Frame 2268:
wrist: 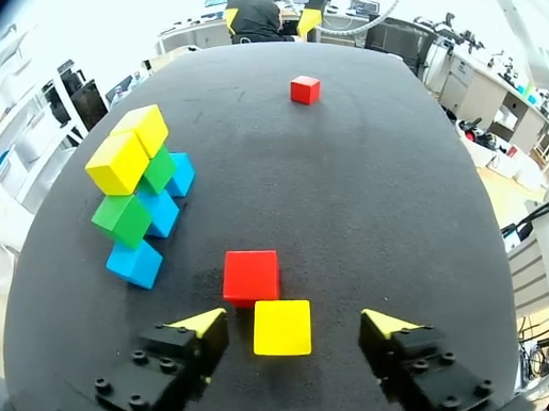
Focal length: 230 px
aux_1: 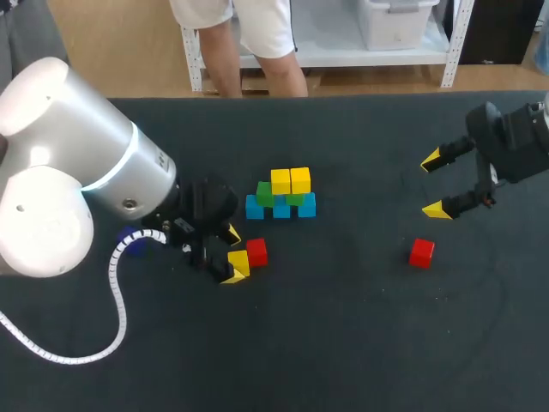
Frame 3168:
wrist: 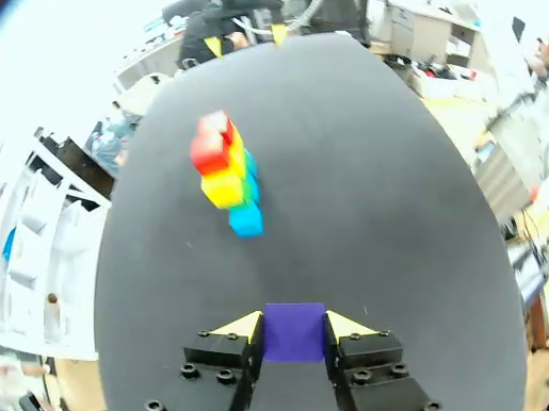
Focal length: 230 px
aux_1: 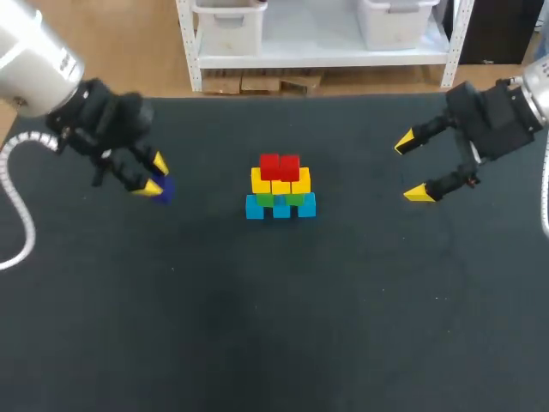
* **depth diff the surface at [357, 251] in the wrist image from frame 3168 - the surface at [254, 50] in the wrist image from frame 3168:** -38.1 centimeters.
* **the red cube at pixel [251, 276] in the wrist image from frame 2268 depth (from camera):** 12.3 centimeters.
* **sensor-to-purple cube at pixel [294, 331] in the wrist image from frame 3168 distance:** 9.5 centimeters.
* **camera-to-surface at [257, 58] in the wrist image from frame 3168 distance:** 57.2 centimeters.
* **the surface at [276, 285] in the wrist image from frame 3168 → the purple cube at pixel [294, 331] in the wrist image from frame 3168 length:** 15.3 centimeters.
